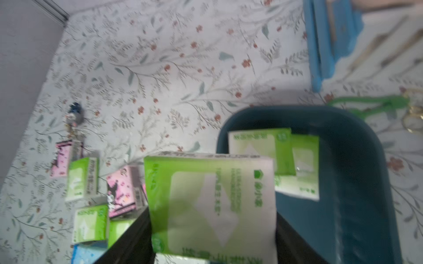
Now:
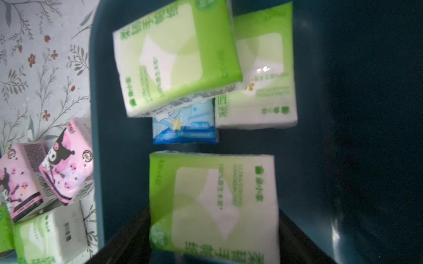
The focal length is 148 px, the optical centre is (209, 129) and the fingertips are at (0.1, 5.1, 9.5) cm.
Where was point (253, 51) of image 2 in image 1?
[297, 156]
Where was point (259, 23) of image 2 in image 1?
[301, 142]
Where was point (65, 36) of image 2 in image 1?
[168, 102]
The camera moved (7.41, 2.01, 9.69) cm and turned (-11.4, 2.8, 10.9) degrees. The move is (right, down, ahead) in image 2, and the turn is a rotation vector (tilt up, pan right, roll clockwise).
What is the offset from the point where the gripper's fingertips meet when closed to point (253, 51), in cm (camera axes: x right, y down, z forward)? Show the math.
Match in image 1: (297, 156)
Lens distortion: small, but non-square pixels can throw off triangulation
Estimated depth ≈ 9.3 cm
Right of the camera ≈ 2.8 cm
Down from the camera ≈ -4.6 cm
Offset = (right, down, depth) − fingertips = (2.8, -4.6, 9.3) − (0.1, 5.1, 9.5) = (2.7, -9.7, -0.2) cm
Would the fingertips close on that exact spot? no
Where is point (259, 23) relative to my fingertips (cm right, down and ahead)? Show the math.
Match in image 1: (301, 142)
Lens distortion: small, but non-square pixels can throw off triangulation
Estimated depth ≈ 9.4 cm
Right of the camera ≈ 3.2 cm
Down from the camera ≈ -6.2 cm
Offset = (right, down, depth) − fingertips = (3.2, -6.2, 9.4) − (0.1, 5.1, 9.5) = (3.1, -11.3, -0.1) cm
Would the fingertips close on that exact spot? no
